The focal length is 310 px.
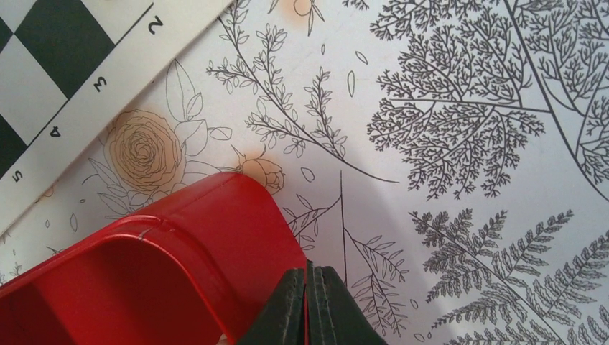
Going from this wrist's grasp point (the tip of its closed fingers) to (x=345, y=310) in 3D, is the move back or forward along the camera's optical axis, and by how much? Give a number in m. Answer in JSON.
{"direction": "back", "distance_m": 0.030}

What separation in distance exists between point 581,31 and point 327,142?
0.290ft

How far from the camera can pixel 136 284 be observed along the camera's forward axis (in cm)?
14.7

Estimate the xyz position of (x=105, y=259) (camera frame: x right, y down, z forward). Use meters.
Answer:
(-0.095, 0.040, 0.146)

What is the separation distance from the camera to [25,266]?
0.175 metres

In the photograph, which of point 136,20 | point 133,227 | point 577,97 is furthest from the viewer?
point 136,20

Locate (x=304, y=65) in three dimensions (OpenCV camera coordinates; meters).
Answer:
(0.000, -0.041, 0.116)

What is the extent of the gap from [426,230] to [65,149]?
169mm

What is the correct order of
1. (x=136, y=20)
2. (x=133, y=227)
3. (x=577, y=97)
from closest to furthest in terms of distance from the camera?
(x=133, y=227) < (x=577, y=97) < (x=136, y=20)

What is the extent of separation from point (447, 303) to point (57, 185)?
19.5 centimetres

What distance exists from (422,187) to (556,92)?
0.173 feet

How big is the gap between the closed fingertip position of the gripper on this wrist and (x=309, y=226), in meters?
0.039

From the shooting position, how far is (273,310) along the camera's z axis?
0.216ft

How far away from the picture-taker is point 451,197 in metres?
0.117

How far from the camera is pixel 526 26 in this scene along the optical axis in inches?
3.89

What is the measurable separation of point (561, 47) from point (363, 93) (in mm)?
64

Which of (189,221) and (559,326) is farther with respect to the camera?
(559,326)

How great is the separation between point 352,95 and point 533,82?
60 mm

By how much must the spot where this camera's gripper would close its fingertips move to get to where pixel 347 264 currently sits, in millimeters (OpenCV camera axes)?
(16, 4, 37)

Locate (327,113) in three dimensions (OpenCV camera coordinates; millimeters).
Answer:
(8, -24, 119)

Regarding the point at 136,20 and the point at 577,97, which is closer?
the point at 577,97

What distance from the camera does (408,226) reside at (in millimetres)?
123

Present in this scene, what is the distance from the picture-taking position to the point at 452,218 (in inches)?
4.67

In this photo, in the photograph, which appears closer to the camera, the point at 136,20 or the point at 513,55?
the point at 513,55

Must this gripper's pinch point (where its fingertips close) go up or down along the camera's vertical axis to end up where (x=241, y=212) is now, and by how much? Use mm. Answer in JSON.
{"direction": "up", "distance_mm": 21}

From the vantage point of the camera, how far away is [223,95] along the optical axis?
126 millimetres

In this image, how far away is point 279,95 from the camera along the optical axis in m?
0.121
